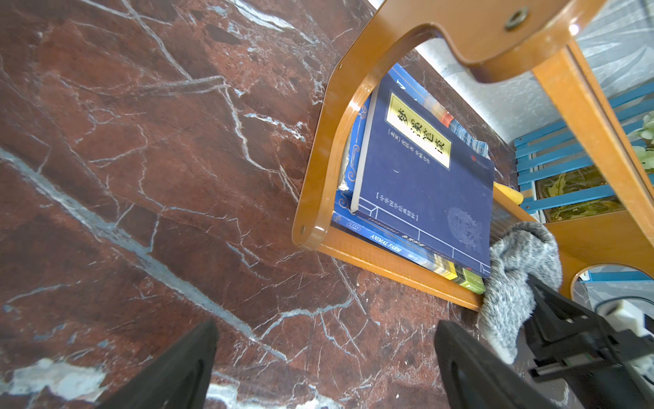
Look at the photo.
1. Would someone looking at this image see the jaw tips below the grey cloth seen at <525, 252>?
Yes.
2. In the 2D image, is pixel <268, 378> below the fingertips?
Yes.
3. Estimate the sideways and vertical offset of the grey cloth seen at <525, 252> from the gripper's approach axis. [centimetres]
The gripper should go 24.4 cm right and 8.7 cm down.
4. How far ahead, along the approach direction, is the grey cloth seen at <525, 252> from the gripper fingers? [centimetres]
Roughly 16.1 cm.
